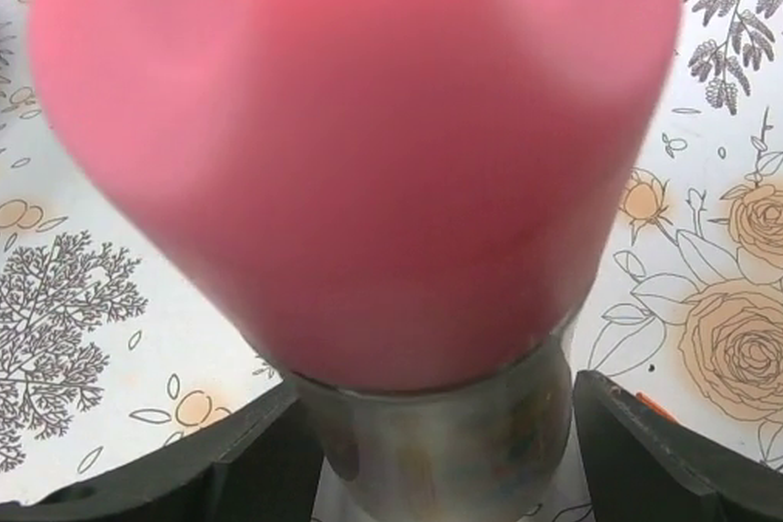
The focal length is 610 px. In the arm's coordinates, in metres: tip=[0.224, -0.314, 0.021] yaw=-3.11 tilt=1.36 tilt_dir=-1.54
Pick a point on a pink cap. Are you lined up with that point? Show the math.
Pink cap: at (373, 133)
Going straight down, the gripper lands at: (452, 392)
Gap right in the image ≈ -0.002 m
Gap up in the image ≈ -0.020 m, ignoring height (the point only appears above the landing spot because of the viewpoint)
Image right, in the arm's axes = (cos(yaw), sin(yaw)) = (cos(-3.11), sin(-3.11)) = (-1.000, -0.032)
Image up, in the arm's axes = (-sin(yaw), cos(yaw)) = (0.032, -1.000)
Move = gap right × image right + gap up × image up = -0.002 × (-1.000, -0.032) + (-0.020) × (0.032, -1.000) = (0.001, 0.020) m
Goal = tip + move = (0.224, -0.314) + (0.001, 0.020) = (0.225, -0.294) m
Length of the move = √(0.001² + 0.020²) = 0.02002 m
Lined up (within 0.02 m)? 0.02002 ≥ 0.02, so no
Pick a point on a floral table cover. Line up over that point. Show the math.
Floral table cover: at (776, 296)
Going straight down, the gripper lands at: (452, 392)
Gap right in the image ≈ 0.088 m
Gap up in the image ≈ 0.025 m
Image right, in the arm's axes = (cos(yaw), sin(yaw)) = (cos(-3.11), sin(-3.11)) = (-1.000, -0.032)
Image up, in the arm's axes = (-sin(yaw), cos(yaw)) = (0.032, -1.000)
Move = gap right × image right + gap up × image up = 0.088 × (-1.000, -0.032) + 0.025 × (0.032, -1.000) = (-0.087, -0.028) m
Goal = tip + move = (0.224, -0.314) + (-0.087, -0.028) = (0.137, -0.342) m
Length of the move = √((-0.087)² + (-0.028)²) = 0.091 m
Lined up before moving (within 0.02 m)? 0.091 ≥ 0.02, so no
